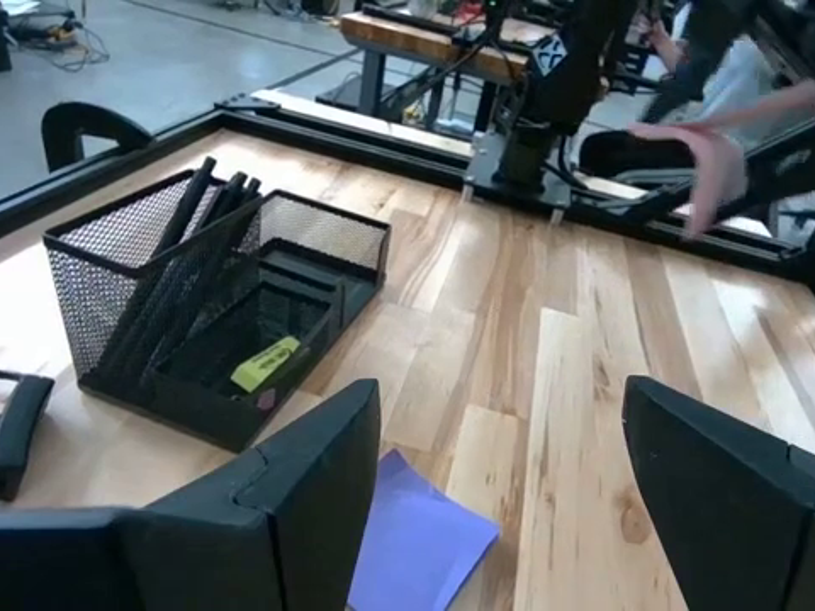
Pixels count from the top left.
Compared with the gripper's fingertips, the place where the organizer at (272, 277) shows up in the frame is higher.
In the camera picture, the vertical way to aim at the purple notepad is down.
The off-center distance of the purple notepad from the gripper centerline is 3 cm left.
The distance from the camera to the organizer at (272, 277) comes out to 36 cm.
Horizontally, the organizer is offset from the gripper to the left.
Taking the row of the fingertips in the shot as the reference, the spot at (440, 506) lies below it.
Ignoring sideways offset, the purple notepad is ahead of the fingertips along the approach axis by 13 cm.
